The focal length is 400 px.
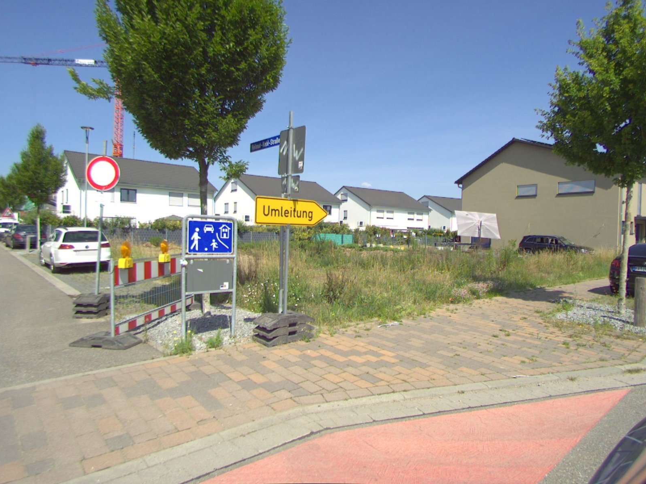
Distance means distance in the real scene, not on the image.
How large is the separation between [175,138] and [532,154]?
30.8 meters

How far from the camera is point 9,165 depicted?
815 inches

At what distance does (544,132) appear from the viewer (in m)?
8.81

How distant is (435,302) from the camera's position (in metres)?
8.36

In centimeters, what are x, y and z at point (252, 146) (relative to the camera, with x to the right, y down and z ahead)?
(-120, -157, 677)

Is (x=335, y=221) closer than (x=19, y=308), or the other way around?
(x=19, y=308)

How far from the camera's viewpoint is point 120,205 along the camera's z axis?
3983cm

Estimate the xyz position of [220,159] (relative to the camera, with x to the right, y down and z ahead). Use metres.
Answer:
(-1.53, -1.19, 5.93)

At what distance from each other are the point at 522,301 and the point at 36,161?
23746 millimetres

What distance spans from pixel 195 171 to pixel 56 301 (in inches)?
1733

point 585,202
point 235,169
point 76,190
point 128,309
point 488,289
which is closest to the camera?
point 235,169

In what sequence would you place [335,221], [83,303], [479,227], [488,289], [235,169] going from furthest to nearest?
[335,221], [479,227], [488,289], [83,303], [235,169]

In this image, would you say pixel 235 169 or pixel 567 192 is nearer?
pixel 235 169

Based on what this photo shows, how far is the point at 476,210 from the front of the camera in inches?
1265

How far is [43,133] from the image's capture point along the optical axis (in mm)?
21672

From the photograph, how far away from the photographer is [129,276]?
537 centimetres

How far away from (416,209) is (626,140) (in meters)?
61.0

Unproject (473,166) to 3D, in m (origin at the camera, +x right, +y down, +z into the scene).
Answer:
(12.62, -6.11, 33.73)

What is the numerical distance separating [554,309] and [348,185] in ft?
196

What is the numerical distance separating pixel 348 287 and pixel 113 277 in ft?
14.3

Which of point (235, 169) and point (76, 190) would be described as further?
point (76, 190)

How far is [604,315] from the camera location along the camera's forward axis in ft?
24.3

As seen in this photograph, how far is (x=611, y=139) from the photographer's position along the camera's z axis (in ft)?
25.4
